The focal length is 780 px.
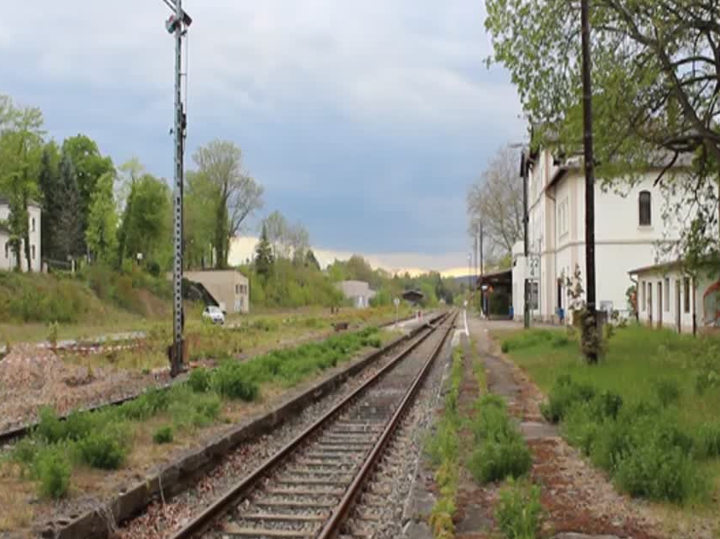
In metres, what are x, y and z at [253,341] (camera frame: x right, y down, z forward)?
(-4.52, 3.08, 33.01)

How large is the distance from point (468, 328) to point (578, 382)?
1668 inches

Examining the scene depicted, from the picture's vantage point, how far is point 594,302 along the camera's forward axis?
1842 cm

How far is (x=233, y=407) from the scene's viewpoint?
14218 mm

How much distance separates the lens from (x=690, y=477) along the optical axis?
24.1ft

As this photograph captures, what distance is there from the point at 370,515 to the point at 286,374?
11391 mm

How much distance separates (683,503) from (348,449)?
5499 millimetres

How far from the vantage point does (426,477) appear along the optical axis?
359 inches

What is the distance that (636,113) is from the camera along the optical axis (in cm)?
1793

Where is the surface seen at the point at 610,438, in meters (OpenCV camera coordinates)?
(2.84, 1.92, 8.85)

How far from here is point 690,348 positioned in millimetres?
18940

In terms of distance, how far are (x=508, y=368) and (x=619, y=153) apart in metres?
7.11

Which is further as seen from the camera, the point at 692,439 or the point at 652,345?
the point at 652,345

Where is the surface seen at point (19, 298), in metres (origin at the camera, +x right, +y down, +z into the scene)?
(-22.37, 1.91, 50.94)

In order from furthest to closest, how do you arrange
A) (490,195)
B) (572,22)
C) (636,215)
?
(490,195) > (636,215) > (572,22)

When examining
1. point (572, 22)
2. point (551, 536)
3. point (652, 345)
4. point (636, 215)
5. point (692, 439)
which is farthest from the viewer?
point (636, 215)

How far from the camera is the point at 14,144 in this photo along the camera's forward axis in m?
55.3

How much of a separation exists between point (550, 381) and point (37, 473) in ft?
39.2

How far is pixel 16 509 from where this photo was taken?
22.8 ft

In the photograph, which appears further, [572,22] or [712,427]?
[572,22]

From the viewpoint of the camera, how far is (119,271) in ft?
233

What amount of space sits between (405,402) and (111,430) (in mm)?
7336
